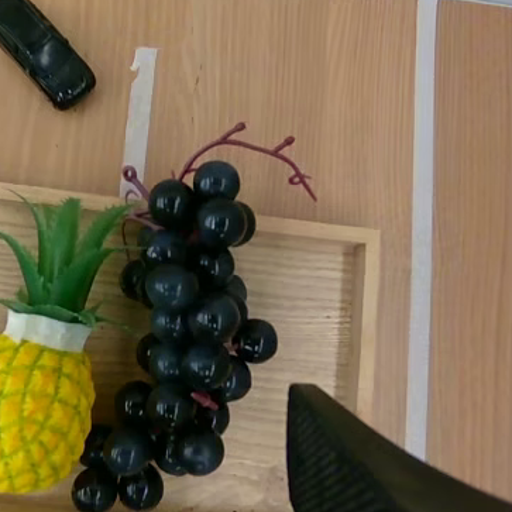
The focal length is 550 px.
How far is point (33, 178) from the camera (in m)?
0.292
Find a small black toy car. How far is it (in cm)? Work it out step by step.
Position in the image: (16, 23)
Edges: (19, 64), (56, 30)
Apparent size = sqrt((56 - 19)^2 + (64 - 30)^2) = 50 px
Real size ≈ 2.6 cm
Depth = focal length * real size / apparent size = 550 * 2.6 / 50 = 28.6 cm
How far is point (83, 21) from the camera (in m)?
0.305
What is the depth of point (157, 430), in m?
0.235
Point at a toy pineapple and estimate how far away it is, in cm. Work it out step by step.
Position in the image: (31, 375)
Edges: (7, 491), (54, 207)
Apparent size = sqrt((54 - 7)^2 + (491 - 207)^2) = 288 px
Real size ≈ 11.6 cm
Depth = focal length * real size / apparent size = 550 * 11.6 / 288 = 22.2 cm
